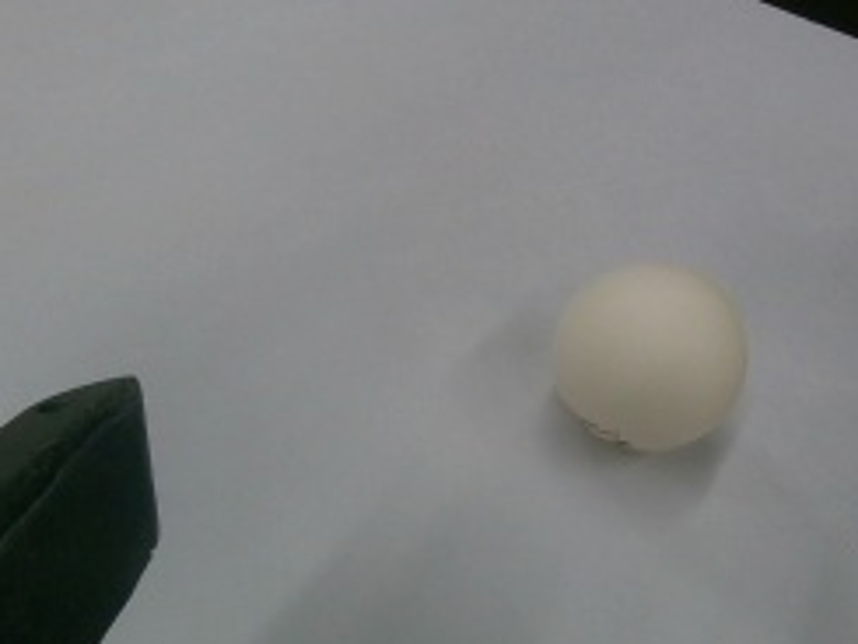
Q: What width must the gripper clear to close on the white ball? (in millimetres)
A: Roughly 39 millimeters.
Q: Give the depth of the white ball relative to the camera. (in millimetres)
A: Somewhere near 146 millimeters.
